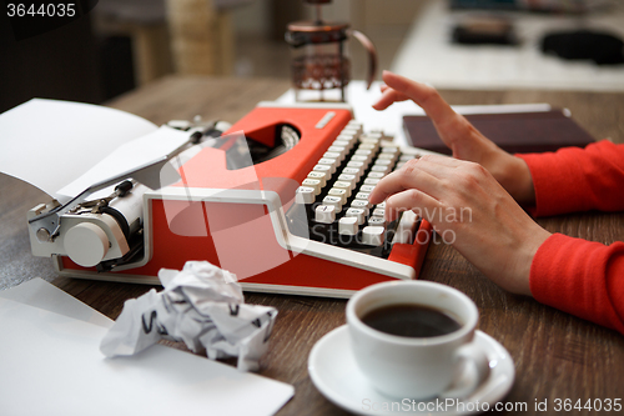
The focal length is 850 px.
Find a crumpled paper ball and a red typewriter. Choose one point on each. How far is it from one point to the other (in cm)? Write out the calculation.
Crumpled paper ball: pixel (195, 317), depth ≈ 64.9 cm
Red typewriter: pixel (268, 211), depth ≈ 72.3 cm
Offset in the image plane ≈ 9.7 cm
Depth offset = 72.3 - 64.9 = 7.4 cm
Total distance = √(offset in the image plane² + depth offset²) = √(9.7² + 7.4²) = 12.2 cm
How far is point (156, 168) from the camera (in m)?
0.803
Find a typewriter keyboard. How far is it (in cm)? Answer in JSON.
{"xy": [352, 194], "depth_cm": 82.8}
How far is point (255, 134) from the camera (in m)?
0.942
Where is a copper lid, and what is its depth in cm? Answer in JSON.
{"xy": [317, 26], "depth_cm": 108.9}
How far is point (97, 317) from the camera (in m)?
0.720
